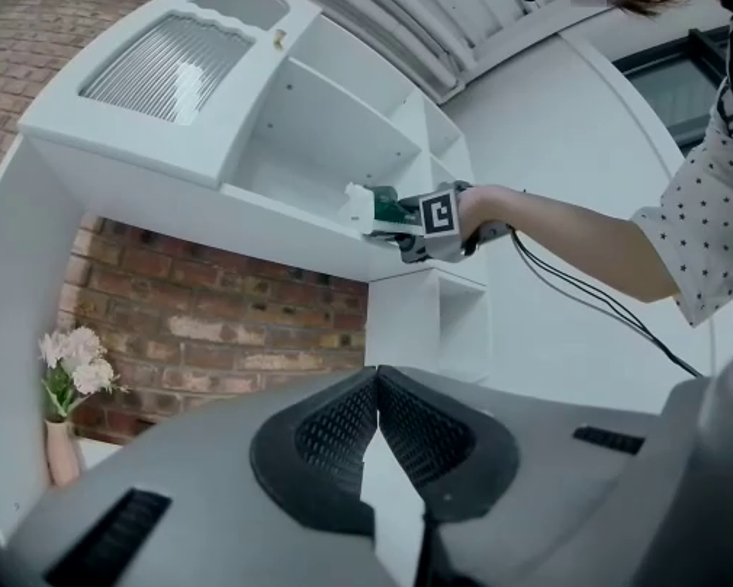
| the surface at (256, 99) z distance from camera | 21.8 cm |
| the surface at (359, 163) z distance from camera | 56.0 cm |
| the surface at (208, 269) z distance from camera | 44.6 cm |
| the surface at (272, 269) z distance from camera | 54.0 cm |
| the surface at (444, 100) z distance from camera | 107.6 cm |
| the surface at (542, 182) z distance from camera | 74.3 cm |
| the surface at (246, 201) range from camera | 23.1 cm |
